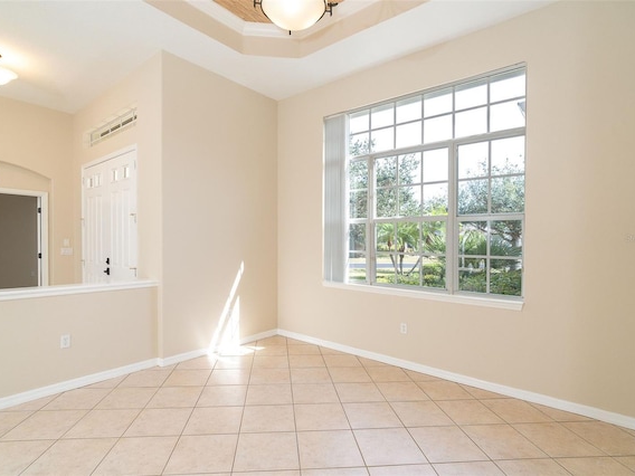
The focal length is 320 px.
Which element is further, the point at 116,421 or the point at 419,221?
the point at 419,221

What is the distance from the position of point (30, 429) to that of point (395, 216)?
3735 mm

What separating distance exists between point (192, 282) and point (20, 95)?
3832mm

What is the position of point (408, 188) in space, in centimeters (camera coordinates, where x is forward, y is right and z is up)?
(365, 103, 57)

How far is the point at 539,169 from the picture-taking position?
2789 mm

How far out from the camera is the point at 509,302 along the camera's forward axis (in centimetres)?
291

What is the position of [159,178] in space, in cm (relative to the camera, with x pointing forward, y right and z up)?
(339, -172, 65)

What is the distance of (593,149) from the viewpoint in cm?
256

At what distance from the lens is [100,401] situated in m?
2.66

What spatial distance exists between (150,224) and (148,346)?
1353 mm

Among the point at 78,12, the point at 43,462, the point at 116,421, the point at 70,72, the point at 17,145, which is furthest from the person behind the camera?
the point at 17,145

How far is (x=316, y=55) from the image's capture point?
354 centimetres

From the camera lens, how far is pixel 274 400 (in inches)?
108

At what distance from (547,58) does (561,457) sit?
3.01 metres

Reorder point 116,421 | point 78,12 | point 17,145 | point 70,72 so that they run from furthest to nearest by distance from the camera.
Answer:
point 17,145 > point 70,72 > point 78,12 > point 116,421

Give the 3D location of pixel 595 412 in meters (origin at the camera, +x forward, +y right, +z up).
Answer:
(2.54, 2.15, -1.36)

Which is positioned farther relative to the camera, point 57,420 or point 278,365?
point 278,365

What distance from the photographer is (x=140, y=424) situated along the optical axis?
91.9 inches

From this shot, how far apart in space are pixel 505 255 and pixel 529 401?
1.27m

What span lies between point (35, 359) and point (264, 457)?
89.8 inches

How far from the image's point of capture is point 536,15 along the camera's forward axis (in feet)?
9.16

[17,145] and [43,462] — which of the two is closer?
[43,462]

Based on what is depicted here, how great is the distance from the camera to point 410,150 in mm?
3603
